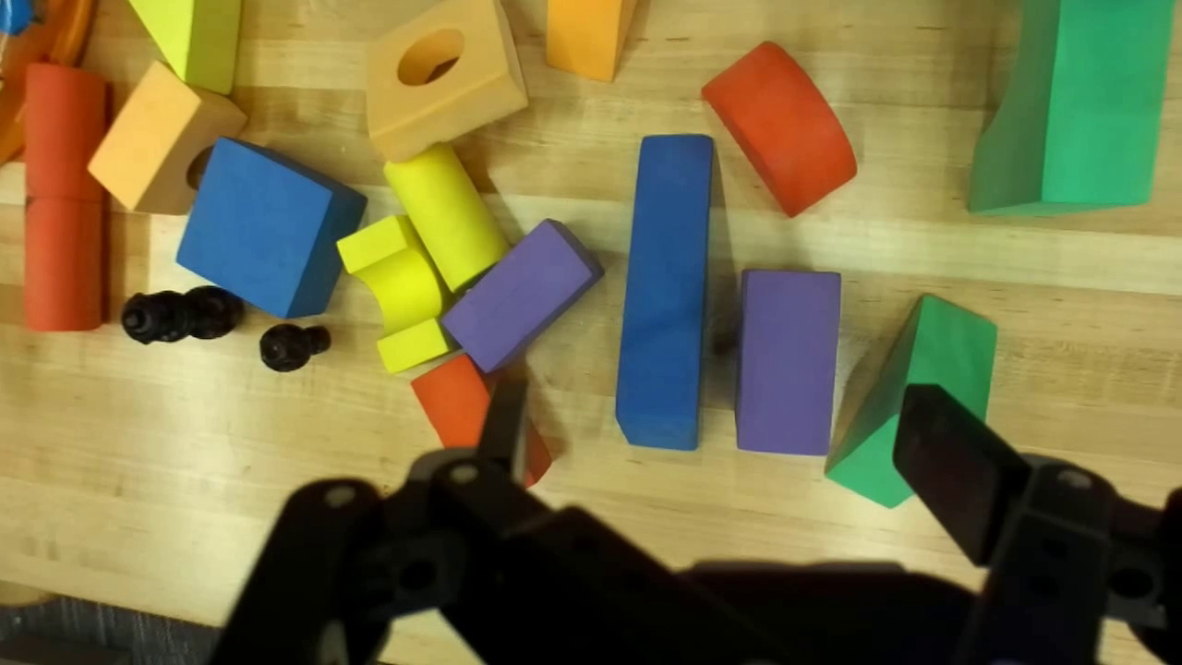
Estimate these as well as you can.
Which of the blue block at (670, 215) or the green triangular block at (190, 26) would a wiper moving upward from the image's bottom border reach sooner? The blue block
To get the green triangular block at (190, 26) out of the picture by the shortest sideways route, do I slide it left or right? Left
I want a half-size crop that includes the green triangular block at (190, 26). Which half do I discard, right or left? Right
